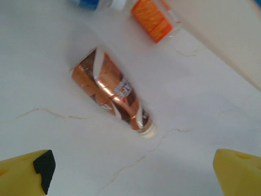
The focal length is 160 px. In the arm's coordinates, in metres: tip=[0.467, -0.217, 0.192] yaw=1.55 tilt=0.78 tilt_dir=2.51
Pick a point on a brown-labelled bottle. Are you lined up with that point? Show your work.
Brown-labelled bottle: at (111, 95)
Going straight down, the gripper lands at: (77, 138)
Offset right in the image ≈ 0.032 m
Offset up in the image ≈ 0.059 m
Image right, in the arm's axes = (cos(yaw), sin(yaw)) = (cos(1.55), sin(1.55)) = (0.021, 1.000)
Image up, in the arm's axes = (-sin(yaw), cos(yaw)) = (-1.000, 0.021)
Move = offset right * image right + offset up * image up = 0.032 * (0.021, 1.000) + 0.059 * (-1.000, 0.021) = (-0.058, 0.033) m
Goal = tip + move = (0.467, -0.217) + (-0.058, 0.033) = (0.409, -0.184) m
Distance to move = sqrt((-0.058)^2 + 0.033^2) = 0.067 m
Lined up (within 0.02 m)? 0.067 >= 0.02, so no
